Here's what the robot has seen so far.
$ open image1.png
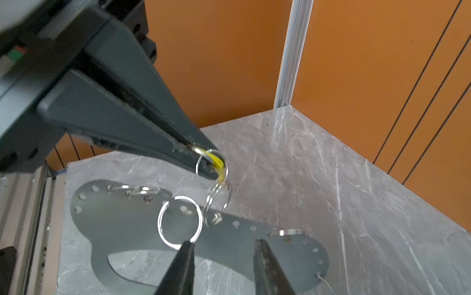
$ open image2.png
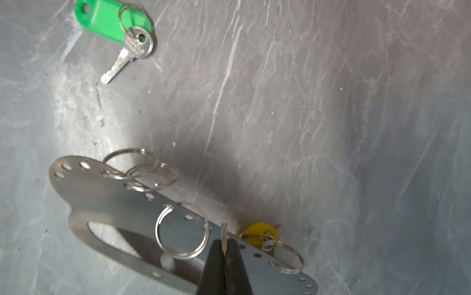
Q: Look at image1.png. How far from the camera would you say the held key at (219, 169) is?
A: 0.115m or so.
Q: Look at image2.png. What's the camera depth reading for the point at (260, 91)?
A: 0.150m, roughly.
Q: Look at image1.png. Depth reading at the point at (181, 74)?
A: Depth: 0.568m.
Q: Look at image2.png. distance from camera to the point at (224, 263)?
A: The point at (224, 263) sits about 0.082m away.
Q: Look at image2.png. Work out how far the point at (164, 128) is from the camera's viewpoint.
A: 0.145m from the camera.
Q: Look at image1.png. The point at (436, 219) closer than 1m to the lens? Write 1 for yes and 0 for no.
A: 1
